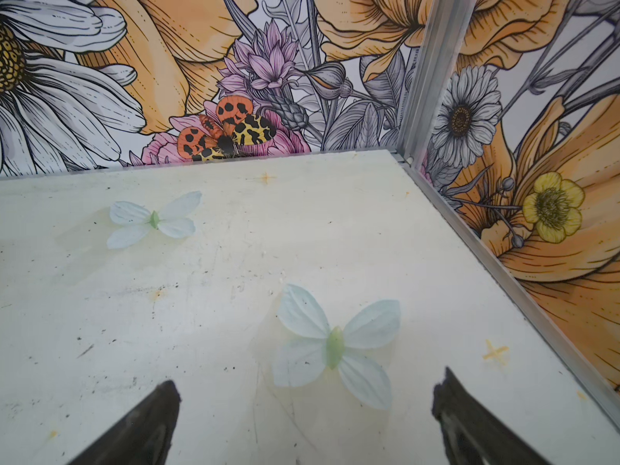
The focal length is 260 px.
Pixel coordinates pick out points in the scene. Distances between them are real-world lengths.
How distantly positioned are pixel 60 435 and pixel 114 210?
22.2cm

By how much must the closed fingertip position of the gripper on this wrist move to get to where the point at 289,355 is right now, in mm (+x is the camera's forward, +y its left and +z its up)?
(100, 14, -33)

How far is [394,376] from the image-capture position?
0.604 ft

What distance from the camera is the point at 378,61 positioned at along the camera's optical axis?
0.388m

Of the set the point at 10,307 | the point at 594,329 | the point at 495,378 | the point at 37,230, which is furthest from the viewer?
the point at 37,230

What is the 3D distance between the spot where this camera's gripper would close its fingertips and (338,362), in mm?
107

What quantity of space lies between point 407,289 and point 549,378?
0.112 meters

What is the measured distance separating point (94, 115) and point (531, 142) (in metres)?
0.535

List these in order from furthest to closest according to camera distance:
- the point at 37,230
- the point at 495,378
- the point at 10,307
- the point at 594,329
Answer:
the point at 37,230, the point at 594,329, the point at 10,307, the point at 495,378

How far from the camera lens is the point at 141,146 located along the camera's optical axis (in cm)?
39.3

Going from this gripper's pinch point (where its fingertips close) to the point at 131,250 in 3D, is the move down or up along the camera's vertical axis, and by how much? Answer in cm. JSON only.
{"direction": "up", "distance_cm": 3.7}

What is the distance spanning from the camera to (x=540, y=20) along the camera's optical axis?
0.858 ft

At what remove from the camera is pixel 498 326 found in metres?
0.214

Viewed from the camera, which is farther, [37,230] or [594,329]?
[37,230]

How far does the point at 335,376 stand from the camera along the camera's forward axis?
18.3 centimetres

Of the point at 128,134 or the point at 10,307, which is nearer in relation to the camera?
the point at 10,307

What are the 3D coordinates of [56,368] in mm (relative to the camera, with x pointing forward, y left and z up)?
(180, 183, -92)

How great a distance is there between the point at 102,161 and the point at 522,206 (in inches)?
22.35

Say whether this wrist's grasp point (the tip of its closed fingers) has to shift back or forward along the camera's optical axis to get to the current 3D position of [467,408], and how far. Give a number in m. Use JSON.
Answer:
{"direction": "back", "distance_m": 0.020}

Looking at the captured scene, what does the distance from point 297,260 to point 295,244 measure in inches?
0.86

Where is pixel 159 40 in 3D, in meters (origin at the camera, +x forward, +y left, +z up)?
(0.323, 0.183, 0.217)

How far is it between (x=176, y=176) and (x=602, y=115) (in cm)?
44.7

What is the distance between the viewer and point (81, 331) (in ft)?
0.657

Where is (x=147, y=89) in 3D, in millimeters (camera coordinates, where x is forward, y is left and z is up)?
(351, 216, 177)

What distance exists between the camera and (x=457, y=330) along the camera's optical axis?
21.1 centimetres

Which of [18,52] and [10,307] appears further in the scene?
[18,52]

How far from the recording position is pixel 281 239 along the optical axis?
27.9 cm
